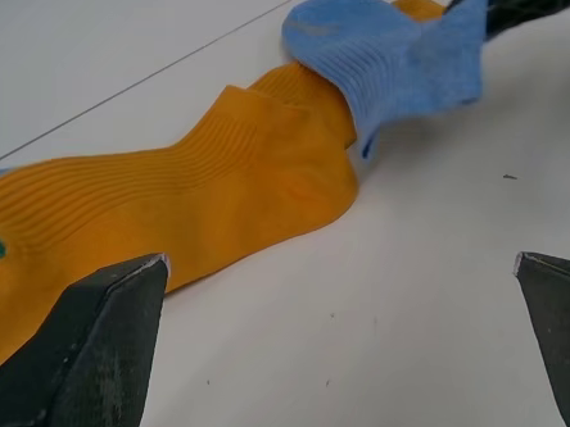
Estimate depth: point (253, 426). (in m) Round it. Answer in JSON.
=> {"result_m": 0.18}
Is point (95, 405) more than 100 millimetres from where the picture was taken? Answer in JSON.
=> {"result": false}
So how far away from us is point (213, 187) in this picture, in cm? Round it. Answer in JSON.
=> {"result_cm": 25}
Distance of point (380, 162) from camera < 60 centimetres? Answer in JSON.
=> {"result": true}
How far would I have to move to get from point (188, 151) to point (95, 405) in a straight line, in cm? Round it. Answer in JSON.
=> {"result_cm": 20}
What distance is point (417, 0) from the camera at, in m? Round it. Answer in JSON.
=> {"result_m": 0.36}
